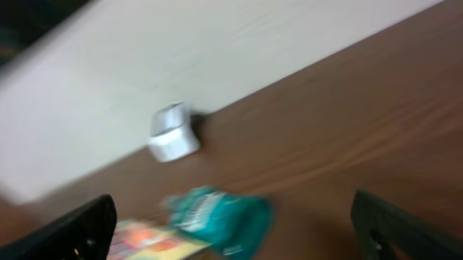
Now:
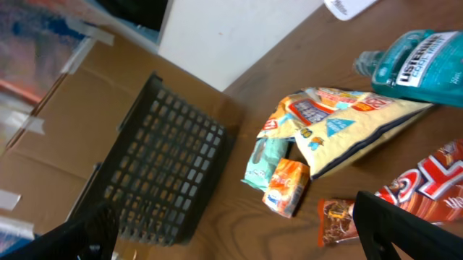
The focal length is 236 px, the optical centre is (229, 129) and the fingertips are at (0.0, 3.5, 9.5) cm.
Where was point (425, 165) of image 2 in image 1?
out of view
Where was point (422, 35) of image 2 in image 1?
[200, 193]
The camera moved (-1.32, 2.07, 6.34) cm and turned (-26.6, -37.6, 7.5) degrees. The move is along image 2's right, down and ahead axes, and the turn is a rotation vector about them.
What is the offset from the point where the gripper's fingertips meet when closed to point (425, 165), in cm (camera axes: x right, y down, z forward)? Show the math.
Same point in image 1: out of view, so can't triangulate
Depth by eye ≈ 16.6 cm
Right of the camera ≈ 14.0 cm
Down from the camera ≈ 2.6 cm
Offset = (right, down, depth) − fingertips = (14.0, 2.6, 16.6) − (0.0, 3.5, 9.5) = (14.0, -0.9, 7.1) cm
Between the fingers? no
